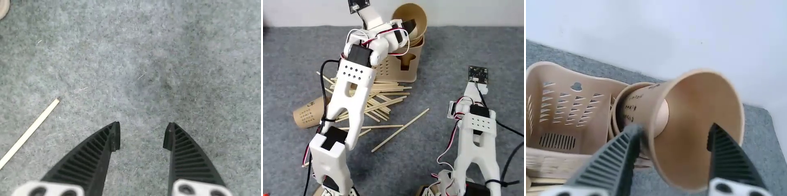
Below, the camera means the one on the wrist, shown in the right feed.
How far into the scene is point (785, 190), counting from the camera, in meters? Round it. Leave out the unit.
0.51
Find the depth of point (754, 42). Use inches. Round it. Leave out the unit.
15
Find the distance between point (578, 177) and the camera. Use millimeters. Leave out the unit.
83
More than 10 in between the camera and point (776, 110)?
yes
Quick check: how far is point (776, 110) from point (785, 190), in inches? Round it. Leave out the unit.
10
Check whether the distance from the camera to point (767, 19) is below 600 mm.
yes
